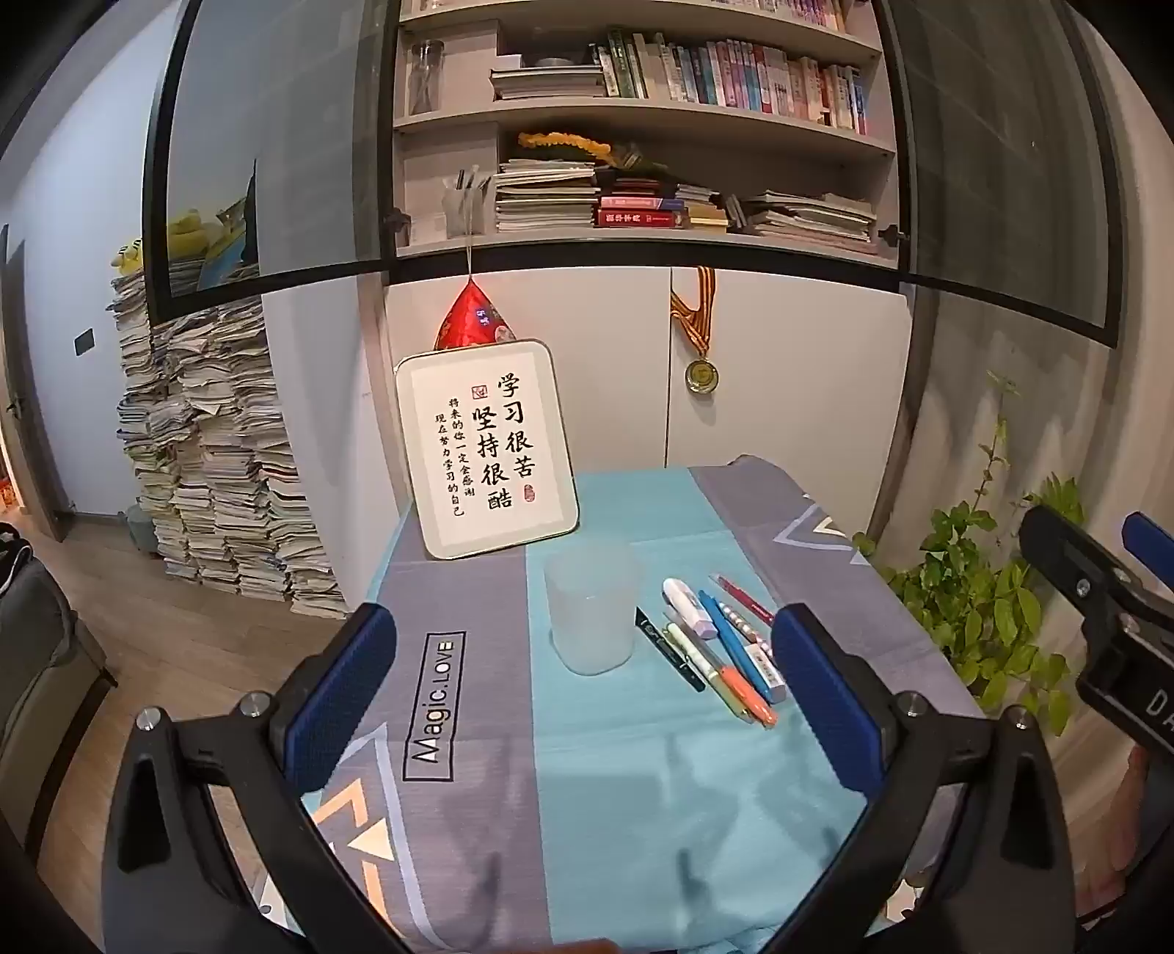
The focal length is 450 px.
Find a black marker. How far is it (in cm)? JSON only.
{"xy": [654, 634], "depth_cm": 39.5}
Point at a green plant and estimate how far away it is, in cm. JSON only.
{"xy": [952, 601], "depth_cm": 52.4}
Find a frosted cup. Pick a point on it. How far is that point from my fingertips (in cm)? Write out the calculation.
Where the fingertips would meet: pixel (588, 596), depth ~ 13.1 cm
Frosted cup: pixel (601, 634), depth ~ 33.8 cm
Forward = object depth - fingertip depth = 33.8 - 13.1 = 20.7 cm
Right of the fingertips ~ 1.0 cm
Down from the fingertips ~ 8.7 cm
Distance = sqrt(forward**2 + right**2 + down**2) = sqrt(20.7**2 + 1.0**2 + 8.7**2) = 22.5 cm
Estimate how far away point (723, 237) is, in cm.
69.2
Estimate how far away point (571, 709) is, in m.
0.327
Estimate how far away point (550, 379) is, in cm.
53.6
